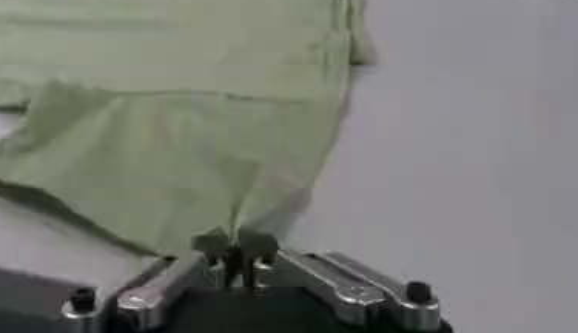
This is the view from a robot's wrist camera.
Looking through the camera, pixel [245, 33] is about 44 cm away.
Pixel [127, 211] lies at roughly 24 cm from the camera.
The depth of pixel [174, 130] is 30 cm.
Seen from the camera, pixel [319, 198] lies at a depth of 27 cm.
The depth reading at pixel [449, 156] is 32 cm.
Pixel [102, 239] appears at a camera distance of 22 cm.
